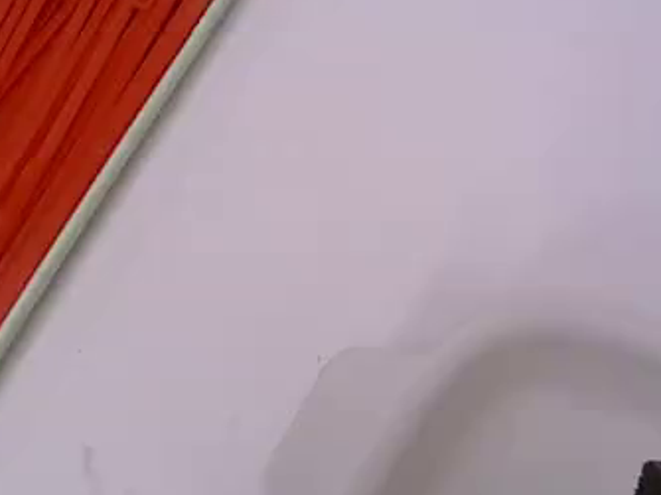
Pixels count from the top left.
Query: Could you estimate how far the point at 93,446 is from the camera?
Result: about 10.6 inches
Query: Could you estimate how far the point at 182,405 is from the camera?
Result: about 10.6 inches
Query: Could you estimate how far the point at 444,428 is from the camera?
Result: about 9.7 inches
